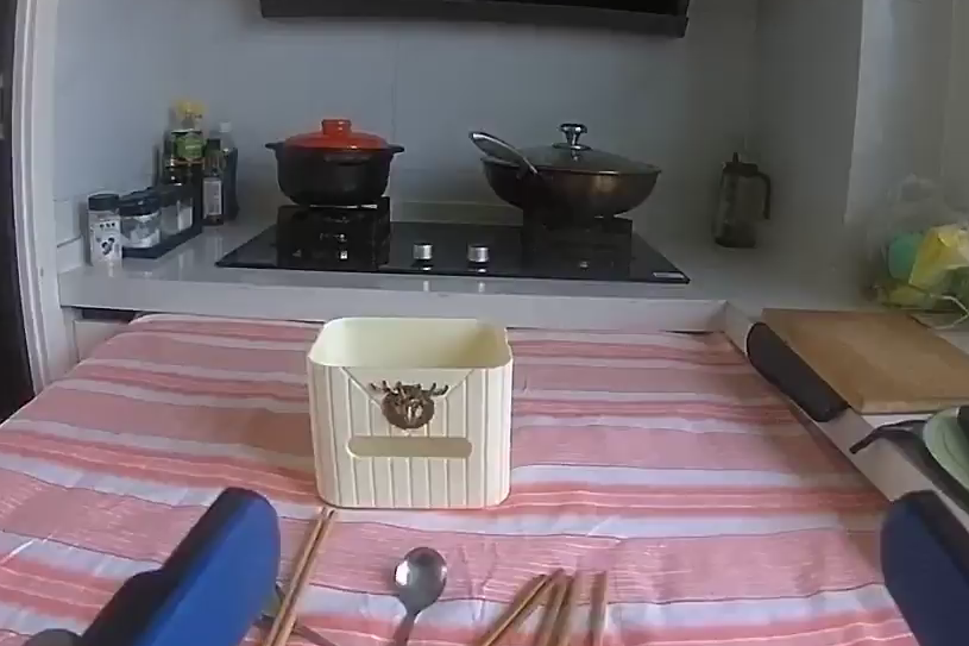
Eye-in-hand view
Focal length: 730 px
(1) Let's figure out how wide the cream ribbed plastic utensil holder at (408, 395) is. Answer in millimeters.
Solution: roughly 158mm
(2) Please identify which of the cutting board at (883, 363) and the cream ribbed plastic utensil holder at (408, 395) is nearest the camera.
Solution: the cream ribbed plastic utensil holder
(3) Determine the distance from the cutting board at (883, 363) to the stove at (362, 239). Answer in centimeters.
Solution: roughly 87.1cm
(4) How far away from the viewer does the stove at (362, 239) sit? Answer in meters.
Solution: roughly 1.231m
